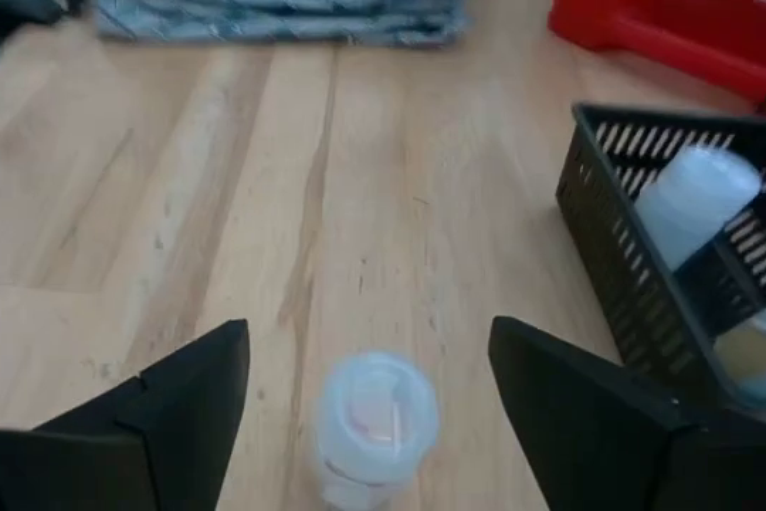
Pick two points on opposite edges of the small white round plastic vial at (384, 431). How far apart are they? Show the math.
Actual span ~ 3.2 cm
Opposite edges: (317, 431), (437, 431)
Apparent span = 437 - 317 = 120 px
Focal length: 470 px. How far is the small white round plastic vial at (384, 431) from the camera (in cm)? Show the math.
Depth = focal length * actual span / apparent span = 470 * 3.2 / 120 = 12.5 cm
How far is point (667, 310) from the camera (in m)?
0.166
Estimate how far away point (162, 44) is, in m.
0.337
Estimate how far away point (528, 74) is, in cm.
35.2
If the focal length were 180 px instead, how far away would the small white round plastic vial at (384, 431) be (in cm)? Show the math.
Depth = focal length * actual span / apparent span = 180 * 3.2 / 120 = 4.8 cm
